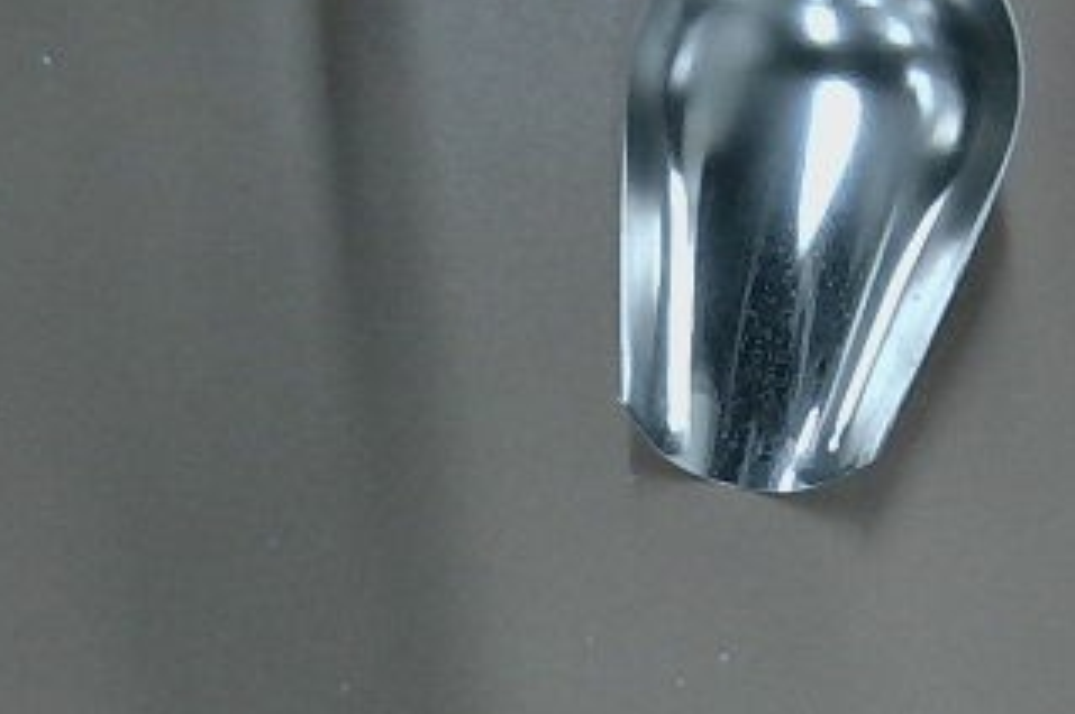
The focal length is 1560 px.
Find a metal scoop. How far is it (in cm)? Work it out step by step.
Position in the image: (820, 126)
Edges: (628, 127), (1012, 137)
Apparent size = √((1012 - 628)² + (137 - 127)²) = 384 px
Actual size ≈ 9.5 cm
Distance = focal length × actual size / apparent size = 1560 × 9.5 / 384 = 38.6 cm
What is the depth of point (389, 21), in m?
0.426
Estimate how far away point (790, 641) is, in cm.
41.9
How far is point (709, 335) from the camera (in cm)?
40.1
